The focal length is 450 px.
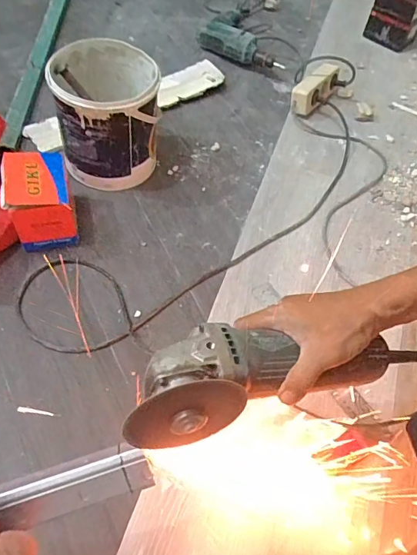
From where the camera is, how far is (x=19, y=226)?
71.8 cm

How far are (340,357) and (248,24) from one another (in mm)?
1091

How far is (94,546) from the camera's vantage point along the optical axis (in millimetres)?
521

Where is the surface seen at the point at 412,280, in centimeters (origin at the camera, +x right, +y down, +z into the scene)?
(17.3, 0.3, 38.2)

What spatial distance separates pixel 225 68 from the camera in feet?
3.67

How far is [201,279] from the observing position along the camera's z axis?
76.0 centimetres

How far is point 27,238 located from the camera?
29.10 inches

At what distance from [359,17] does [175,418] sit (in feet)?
4.47

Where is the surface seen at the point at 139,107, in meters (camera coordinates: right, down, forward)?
(-0.111, -0.273, 0.729)

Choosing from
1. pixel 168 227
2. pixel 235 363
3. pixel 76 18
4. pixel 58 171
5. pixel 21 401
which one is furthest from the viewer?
pixel 76 18

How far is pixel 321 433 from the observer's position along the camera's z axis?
0.61 m

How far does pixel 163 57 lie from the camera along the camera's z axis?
3.661 ft

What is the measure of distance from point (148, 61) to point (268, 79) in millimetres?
407

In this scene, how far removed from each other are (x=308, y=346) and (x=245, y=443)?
26.5 cm

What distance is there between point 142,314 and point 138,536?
1.005 ft

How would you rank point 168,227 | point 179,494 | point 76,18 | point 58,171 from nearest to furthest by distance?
point 179,494 < point 58,171 < point 168,227 < point 76,18

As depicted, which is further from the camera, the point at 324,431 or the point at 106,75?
the point at 106,75

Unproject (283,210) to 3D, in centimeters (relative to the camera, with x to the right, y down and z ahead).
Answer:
(14.3, -12.8, 86.1)

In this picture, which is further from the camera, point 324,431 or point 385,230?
point 385,230

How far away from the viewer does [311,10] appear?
4.274ft

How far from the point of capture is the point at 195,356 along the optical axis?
1.189ft

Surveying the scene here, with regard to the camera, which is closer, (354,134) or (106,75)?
(106,75)

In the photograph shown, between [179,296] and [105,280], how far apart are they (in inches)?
4.91
